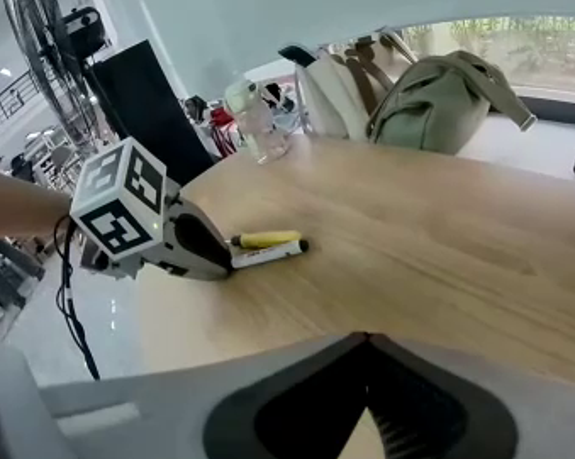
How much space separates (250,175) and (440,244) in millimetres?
450

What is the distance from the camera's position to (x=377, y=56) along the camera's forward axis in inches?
18.85

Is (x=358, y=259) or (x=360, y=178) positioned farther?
(x=360, y=178)

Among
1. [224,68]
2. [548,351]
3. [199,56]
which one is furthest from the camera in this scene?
[199,56]

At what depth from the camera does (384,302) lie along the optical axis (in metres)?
0.223

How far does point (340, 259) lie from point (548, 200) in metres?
0.254

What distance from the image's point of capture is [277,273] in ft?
1.051

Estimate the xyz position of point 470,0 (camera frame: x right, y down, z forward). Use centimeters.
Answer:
(33.4, -47.1, 30.8)

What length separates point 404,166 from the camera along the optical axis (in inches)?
13.95

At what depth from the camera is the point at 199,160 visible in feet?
5.652

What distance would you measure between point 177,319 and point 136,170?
20.1cm

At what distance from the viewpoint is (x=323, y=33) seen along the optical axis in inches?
26.33

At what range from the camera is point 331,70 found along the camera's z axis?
0.440 metres

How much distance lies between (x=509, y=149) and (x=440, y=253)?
337 millimetres

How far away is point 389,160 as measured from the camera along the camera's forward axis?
0.386 m

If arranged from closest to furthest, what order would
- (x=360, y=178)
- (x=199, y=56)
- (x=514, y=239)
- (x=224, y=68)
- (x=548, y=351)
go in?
1. (x=548, y=351)
2. (x=514, y=239)
3. (x=360, y=178)
4. (x=224, y=68)
5. (x=199, y=56)

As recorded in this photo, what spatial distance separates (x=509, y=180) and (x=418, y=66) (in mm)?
234

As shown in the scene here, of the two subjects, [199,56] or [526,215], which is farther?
[199,56]

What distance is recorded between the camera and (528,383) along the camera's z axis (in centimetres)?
4.9

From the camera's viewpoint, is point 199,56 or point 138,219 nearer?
point 138,219

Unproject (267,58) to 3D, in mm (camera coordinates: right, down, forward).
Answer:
(-122, -707, 973)

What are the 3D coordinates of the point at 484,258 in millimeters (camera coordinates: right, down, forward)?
(181, 32, 194)

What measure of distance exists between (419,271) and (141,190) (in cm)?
28.3
